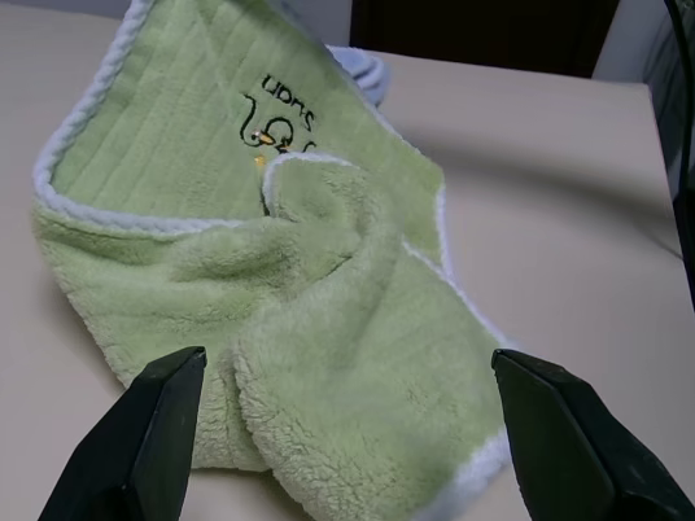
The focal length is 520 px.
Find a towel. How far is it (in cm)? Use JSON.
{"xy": [265, 268], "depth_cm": 23.8}
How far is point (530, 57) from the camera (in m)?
1.593
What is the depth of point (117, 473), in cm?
7.7
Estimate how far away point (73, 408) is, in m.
0.223
